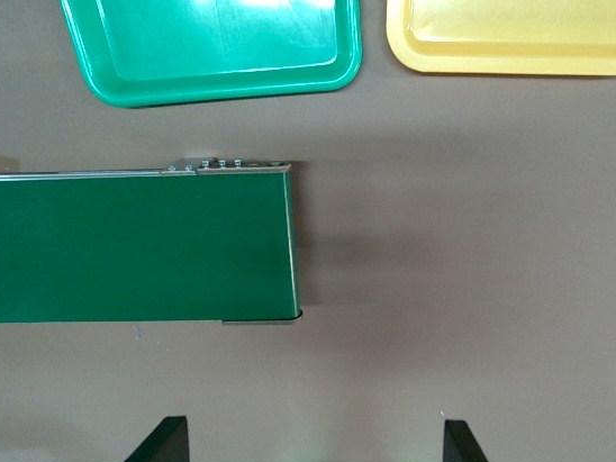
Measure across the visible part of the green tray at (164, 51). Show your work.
Real span ≈ 25.2 cm
Opposite edges: (77, 53), (361, 53)
Span in the image = 361 − 77 = 284 px
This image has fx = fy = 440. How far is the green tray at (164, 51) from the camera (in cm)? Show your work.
Distance from the camera = focal length × real span ÷ span in the image = 440 × 25.2 ÷ 284 = 39.0 cm
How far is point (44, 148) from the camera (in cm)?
44.2
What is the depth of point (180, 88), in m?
0.400
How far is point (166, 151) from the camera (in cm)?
44.2
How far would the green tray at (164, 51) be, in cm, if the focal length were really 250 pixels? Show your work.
Distance from the camera = focal length × real span ÷ span in the image = 250 × 25.2 ÷ 284 = 22.2 cm
